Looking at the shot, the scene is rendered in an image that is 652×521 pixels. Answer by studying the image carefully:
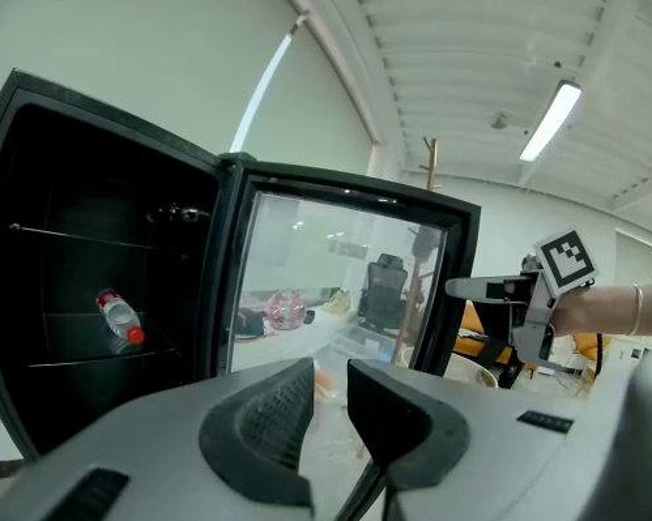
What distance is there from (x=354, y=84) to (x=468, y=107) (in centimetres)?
133.9

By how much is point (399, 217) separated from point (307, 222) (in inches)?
4.99

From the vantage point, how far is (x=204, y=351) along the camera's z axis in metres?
0.300

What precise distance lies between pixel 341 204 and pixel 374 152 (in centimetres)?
264.0

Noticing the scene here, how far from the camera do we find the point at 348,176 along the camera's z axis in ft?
0.785

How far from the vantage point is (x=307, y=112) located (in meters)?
1.243

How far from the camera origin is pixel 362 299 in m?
0.261

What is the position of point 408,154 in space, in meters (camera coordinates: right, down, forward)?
(1.404, -1.821, 3.011)

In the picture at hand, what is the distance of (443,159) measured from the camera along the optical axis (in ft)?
9.279

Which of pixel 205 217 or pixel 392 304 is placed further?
pixel 205 217

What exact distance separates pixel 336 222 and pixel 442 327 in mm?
200

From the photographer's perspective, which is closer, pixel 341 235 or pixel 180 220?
pixel 341 235

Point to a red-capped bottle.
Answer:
[118, 317]

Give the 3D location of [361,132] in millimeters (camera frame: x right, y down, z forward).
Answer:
(402, -1477, 2028)

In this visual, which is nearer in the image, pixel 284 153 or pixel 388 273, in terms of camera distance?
pixel 388 273

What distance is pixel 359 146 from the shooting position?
2087 mm

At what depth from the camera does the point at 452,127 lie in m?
2.026

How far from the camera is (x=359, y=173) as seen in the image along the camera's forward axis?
2.216 m
